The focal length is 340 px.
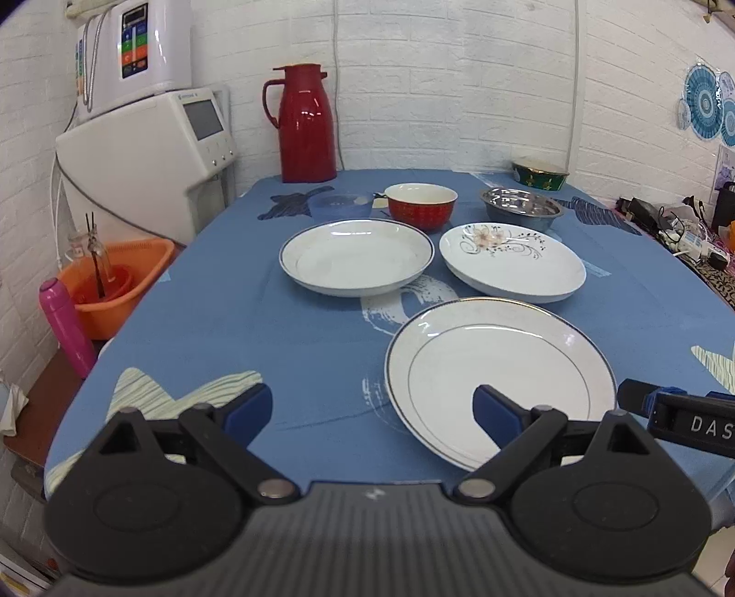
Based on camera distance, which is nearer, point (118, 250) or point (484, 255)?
point (484, 255)

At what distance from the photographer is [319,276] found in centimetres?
38.7

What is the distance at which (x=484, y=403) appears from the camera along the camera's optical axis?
0.128 meters

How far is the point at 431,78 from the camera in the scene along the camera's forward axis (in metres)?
0.743

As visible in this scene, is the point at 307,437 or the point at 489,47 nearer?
the point at 307,437

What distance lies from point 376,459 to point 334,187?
64.2 centimetres

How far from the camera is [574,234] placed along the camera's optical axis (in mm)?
525

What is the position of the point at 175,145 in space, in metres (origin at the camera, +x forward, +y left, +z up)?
(0.577, 0.432, 0.338)

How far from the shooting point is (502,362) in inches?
10.76

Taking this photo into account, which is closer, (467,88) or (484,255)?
(484,255)

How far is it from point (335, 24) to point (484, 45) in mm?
390

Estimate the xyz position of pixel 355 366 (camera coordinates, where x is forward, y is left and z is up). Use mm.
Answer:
(282, 19, -51)

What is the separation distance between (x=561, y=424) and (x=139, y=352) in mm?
360

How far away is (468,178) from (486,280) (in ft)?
1.724

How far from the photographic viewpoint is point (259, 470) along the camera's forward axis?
0.210ft

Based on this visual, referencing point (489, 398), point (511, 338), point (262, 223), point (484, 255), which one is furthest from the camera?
point (262, 223)

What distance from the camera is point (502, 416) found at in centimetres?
11.1

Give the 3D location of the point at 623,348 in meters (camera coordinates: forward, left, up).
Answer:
(0.287, -0.252, -0.045)

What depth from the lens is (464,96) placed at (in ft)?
2.532

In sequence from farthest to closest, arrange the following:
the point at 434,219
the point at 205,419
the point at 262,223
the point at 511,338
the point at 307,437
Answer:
the point at 262,223 → the point at 434,219 → the point at 511,338 → the point at 307,437 → the point at 205,419

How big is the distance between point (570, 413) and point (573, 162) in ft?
3.089

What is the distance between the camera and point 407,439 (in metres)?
0.224

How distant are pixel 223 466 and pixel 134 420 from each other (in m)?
0.036
